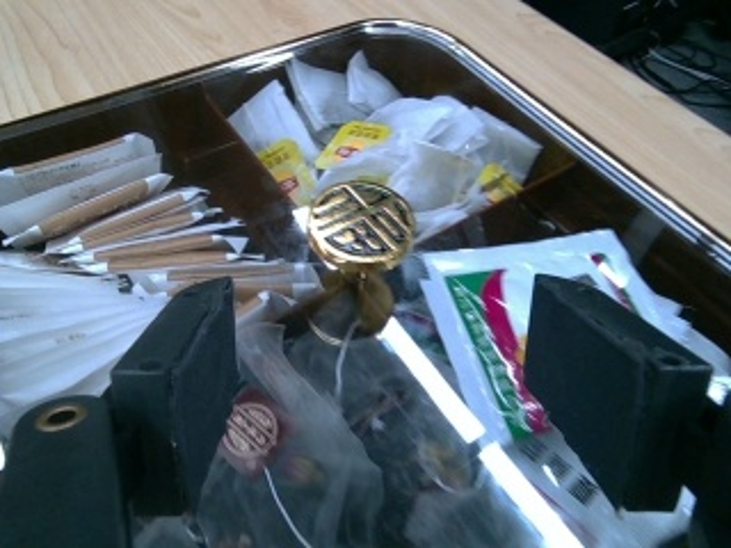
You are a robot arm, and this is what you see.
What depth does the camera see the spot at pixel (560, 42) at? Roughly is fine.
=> 39 cm.
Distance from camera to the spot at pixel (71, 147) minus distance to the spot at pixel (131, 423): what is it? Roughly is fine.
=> 13 cm.
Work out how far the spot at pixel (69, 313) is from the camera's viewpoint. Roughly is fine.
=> 15 cm.
